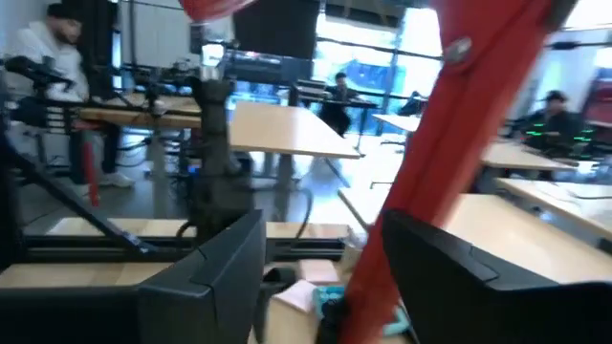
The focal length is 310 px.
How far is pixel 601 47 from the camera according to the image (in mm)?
3596

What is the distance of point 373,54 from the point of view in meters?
4.52

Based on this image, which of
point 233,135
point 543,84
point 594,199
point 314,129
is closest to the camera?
point 594,199

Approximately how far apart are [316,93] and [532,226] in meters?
2.95

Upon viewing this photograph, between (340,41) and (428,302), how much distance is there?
4764mm

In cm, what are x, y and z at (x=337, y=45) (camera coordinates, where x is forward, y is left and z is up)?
(441.0, -44.9, 181.2)

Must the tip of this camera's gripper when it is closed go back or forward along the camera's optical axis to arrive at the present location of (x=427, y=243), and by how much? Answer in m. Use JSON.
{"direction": "back", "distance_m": 0.032}

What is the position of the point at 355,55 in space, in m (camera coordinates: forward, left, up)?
(4.477, -0.719, 1.687)

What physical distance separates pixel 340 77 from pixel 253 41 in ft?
4.15

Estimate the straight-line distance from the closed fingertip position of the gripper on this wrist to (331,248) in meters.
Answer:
0.71

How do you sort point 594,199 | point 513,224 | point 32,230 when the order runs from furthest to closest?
1. point 594,199
2. point 513,224
3. point 32,230

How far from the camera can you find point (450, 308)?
0.222ft

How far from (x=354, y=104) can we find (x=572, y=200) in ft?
10.58

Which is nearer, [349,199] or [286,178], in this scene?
[349,199]

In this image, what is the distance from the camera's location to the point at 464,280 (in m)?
0.06

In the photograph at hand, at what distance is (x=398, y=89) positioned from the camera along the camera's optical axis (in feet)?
15.46

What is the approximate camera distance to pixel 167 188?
243.2 cm

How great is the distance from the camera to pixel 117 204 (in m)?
2.27

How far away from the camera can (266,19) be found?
3.60 meters

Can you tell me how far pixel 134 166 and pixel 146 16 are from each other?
5.230 ft

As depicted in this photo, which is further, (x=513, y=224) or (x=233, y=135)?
(x=233, y=135)

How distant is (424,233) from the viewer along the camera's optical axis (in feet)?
0.27

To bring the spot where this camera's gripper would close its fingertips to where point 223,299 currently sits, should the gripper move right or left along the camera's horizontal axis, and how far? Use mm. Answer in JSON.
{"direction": "left", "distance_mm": 27}

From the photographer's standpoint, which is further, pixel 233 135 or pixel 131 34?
pixel 131 34

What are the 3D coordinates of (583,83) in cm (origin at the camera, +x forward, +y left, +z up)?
(373.4, -339.5, 108.1)

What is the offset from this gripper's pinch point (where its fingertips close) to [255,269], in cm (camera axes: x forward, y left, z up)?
(-2.1, 2.5, -0.9)

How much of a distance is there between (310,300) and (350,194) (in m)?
0.64
